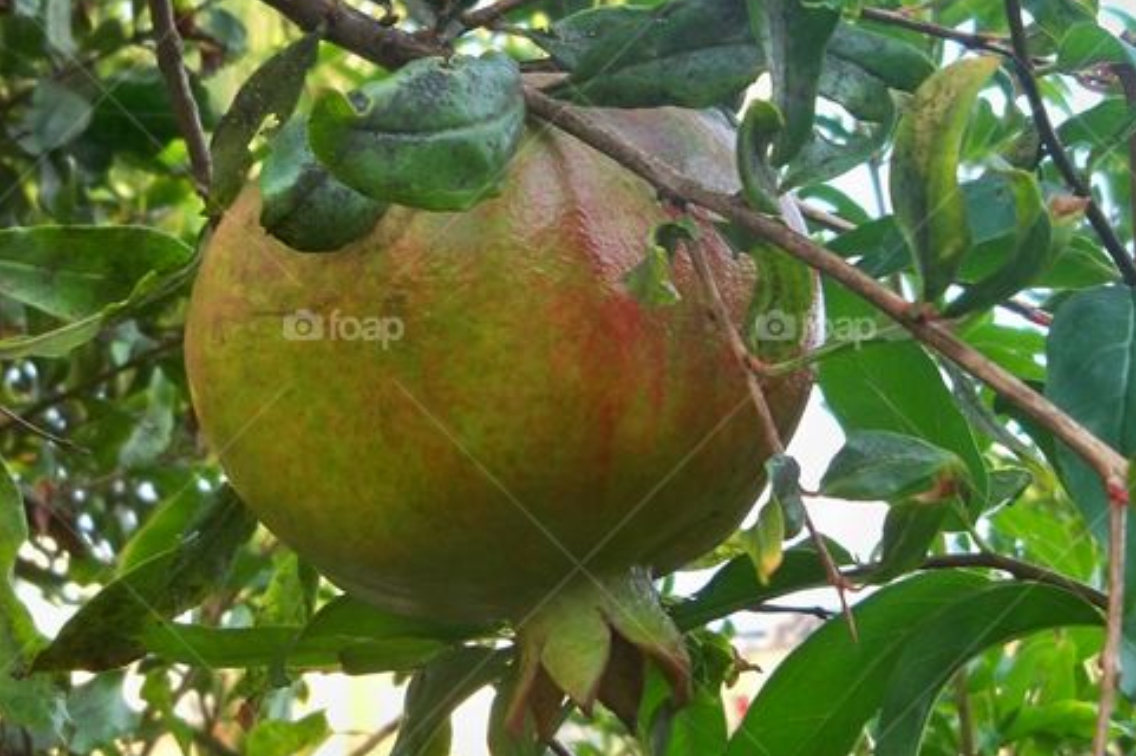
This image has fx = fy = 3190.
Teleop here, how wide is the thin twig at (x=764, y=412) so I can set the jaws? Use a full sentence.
The thin twig at (x=764, y=412) measures 0.2 cm across.

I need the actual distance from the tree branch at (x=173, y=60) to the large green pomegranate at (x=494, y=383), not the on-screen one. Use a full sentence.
A string stretched from the tree branch at (x=173, y=60) to the large green pomegranate at (x=494, y=383) would measure 14.4 cm.

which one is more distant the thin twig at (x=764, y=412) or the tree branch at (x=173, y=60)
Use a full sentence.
Of the two, the thin twig at (x=764, y=412) and the tree branch at (x=173, y=60), the farther is the tree branch.

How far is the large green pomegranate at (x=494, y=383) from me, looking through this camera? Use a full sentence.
The z-distance from the camera to the large green pomegranate at (x=494, y=383) is 45.2 cm.

